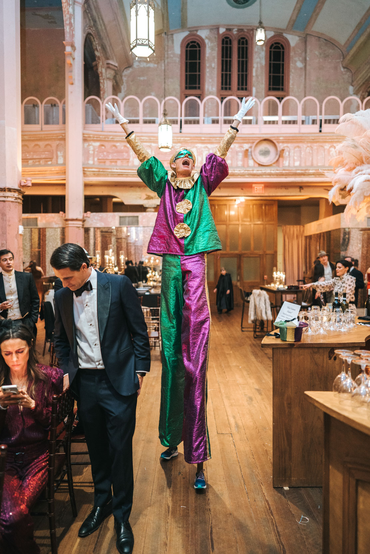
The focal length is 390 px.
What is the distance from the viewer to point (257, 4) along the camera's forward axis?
39.0 feet

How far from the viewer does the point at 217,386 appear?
4582 millimetres

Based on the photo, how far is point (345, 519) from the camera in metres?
1.52

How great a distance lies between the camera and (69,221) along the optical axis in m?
9.48

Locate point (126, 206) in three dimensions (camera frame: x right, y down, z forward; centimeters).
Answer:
(-216, -259, 1439)

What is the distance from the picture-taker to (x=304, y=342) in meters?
2.52

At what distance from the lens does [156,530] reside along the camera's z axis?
6.97 feet

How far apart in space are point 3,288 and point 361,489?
3.54 metres

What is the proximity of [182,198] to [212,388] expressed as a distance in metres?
2.60

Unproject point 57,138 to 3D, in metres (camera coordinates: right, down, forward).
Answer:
(-3.14, -3.41, 9.65)

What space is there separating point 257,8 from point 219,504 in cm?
1378

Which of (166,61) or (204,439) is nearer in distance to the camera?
(204,439)

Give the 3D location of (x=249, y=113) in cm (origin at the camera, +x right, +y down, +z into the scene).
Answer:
(211, -534, 1281)

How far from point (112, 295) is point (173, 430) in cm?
125

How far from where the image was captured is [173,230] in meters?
2.62

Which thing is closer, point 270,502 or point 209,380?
point 270,502

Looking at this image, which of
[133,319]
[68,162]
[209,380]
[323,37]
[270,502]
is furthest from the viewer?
[323,37]

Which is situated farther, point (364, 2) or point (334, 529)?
point (364, 2)

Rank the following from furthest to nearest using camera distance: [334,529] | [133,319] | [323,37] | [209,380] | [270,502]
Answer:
[323,37]
[209,380]
[270,502]
[133,319]
[334,529]

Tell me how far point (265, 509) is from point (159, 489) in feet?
2.20

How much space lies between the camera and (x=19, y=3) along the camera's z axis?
6.20 m

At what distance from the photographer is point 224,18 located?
12547mm

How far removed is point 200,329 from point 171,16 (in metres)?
12.7
